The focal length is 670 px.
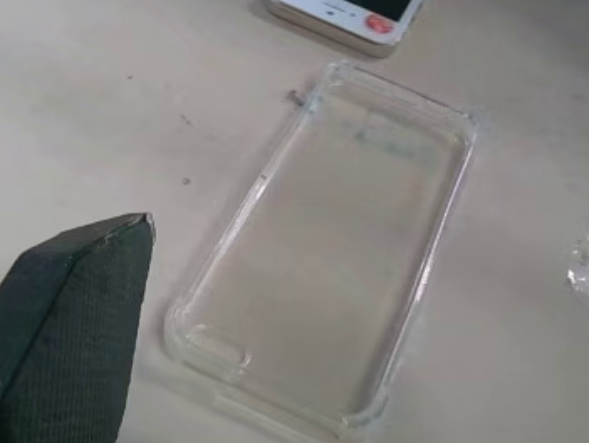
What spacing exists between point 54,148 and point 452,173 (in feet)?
0.386

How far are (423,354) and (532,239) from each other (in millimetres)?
58

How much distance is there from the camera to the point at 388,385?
161mm

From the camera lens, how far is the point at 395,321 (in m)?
0.172

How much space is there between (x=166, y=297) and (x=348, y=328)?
1.81 inches

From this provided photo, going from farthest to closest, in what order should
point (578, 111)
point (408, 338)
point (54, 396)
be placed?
point (578, 111), point (408, 338), point (54, 396)

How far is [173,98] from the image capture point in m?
0.201

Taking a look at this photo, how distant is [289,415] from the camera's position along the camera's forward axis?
0.152m

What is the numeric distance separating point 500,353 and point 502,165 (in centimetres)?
6.9

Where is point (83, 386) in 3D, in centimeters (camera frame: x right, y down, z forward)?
(-2.4, 1.9, 7.5)

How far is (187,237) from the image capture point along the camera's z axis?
0.173 meters

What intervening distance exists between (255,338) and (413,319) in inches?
1.65

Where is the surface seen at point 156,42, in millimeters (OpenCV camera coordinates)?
(-44, -58, 214)

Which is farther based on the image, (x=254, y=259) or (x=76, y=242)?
(x=254, y=259)

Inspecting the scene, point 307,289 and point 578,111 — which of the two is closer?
point 307,289

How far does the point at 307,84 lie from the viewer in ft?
0.718

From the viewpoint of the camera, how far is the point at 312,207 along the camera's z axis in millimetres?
191

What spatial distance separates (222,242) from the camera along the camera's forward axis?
0.588ft

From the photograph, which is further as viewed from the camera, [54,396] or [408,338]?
[408,338]

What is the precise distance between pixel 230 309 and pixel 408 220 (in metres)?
0.060

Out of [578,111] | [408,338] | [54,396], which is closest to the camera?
[54,396]

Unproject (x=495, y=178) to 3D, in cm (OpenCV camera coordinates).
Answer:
(6.5, -1.4, 21.0)

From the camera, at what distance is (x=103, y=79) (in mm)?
200
